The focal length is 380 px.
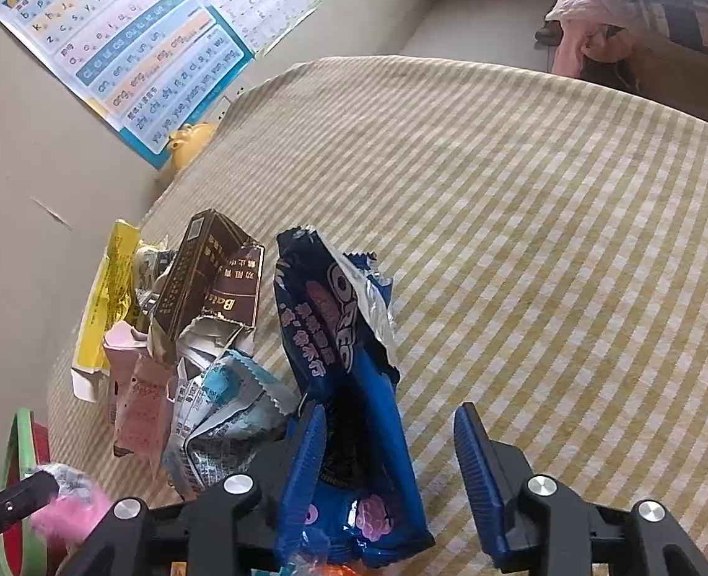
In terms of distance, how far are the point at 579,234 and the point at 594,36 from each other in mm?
213

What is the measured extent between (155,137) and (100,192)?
0.16 metres

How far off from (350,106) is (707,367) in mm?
286

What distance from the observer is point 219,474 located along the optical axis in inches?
5.11

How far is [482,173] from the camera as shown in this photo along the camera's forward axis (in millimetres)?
179

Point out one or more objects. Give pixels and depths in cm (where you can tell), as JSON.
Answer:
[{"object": "bin", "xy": [13, 447]}, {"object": "blue Oreo wrapper", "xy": [350, 367], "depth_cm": 11.3}, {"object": "brown box", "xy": [207, 273], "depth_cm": 18.6}, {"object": "silver-blue wrapper", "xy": [226, 416], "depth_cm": 13.8}, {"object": "bed", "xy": [697, 7]}]

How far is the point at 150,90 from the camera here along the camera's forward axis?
617mm

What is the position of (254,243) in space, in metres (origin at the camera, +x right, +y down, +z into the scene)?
(-0.060, -0.027, 0.224)

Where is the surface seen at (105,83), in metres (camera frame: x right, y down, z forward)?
(-0.479, -0.396, 0.532)

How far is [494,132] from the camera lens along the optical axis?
0.19 m

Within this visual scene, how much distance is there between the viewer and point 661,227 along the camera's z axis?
0.12m

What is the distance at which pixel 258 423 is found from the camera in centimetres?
13.5

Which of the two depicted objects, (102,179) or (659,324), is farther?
(102,179)

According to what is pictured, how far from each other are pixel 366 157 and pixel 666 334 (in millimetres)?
193

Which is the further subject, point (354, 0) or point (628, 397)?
point (354, 0)

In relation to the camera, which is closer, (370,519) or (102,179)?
(370,519)

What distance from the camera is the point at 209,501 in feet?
0.22

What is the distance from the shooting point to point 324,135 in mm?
270
